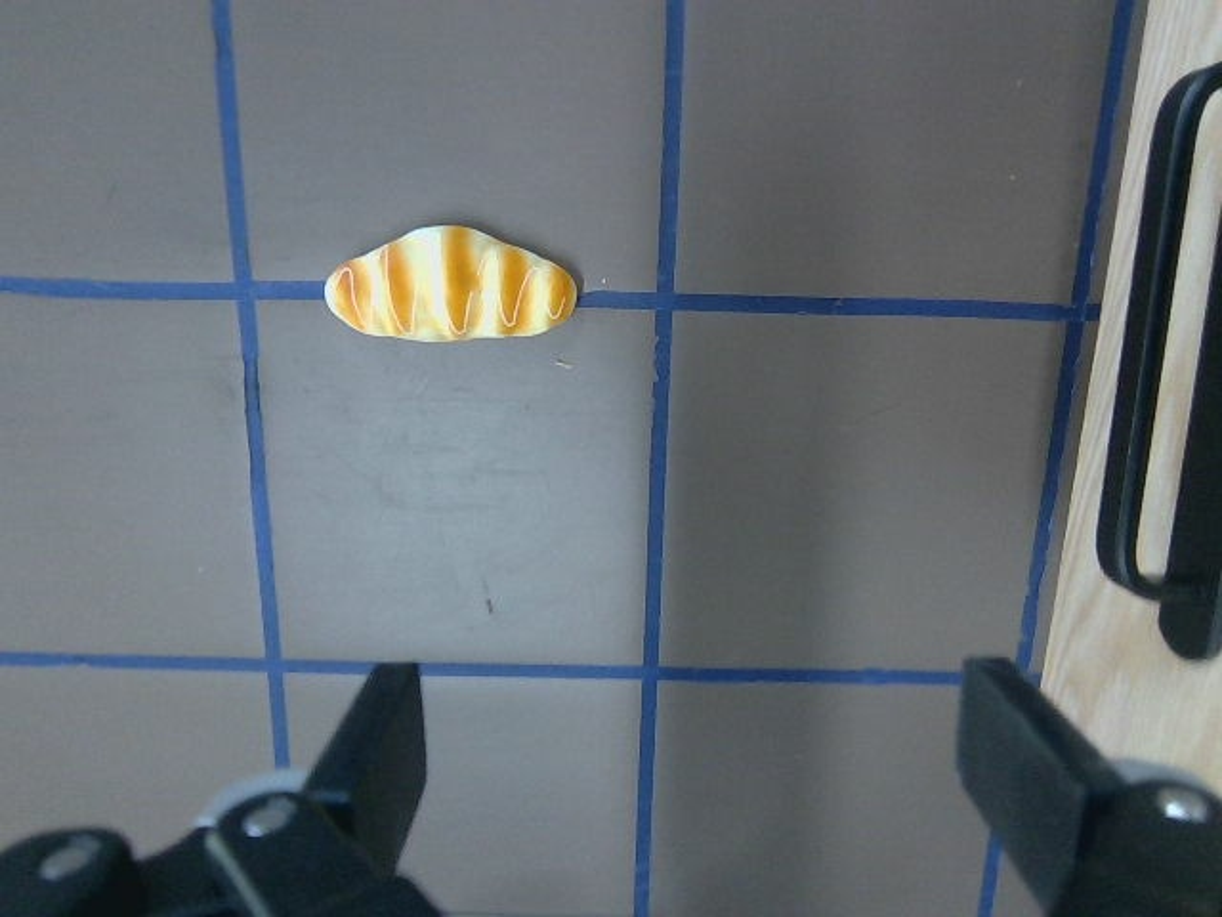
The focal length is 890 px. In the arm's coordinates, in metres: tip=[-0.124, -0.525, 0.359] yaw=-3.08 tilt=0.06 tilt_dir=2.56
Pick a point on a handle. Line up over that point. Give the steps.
Handle: pixel (1159, 230)
Spot straight below the gripper: (627, 367)
Gap right in the image ≈ 0.178 m
Gap up in the image ≈ 0.075 m
Image right, in the arm's axes = (cos(yaw), sin(yaw)) = (cos(-3.08), sin(-3.08)) = (-0.998, -0.062)
Image up, in the arm's axes = (-sin(yaw), cos(yaw)) = (0.062, -0.998)
Move = gap right × image right + gap up × image up = 0.178 × (-0.998, -0.062) + 0.075 × (0.062, -0.998) = (-0.173, -0.086) m
Target = tip + move = (-0.124, -0.525) + (-0.173, -0.086) = (-0.297, -0.611) m
Distance to move = √((-0.173)² + (-0.086)²) = 0.193 m
Already lined up (within 0.02 m)? 0.193 ≥ 0.02, so no
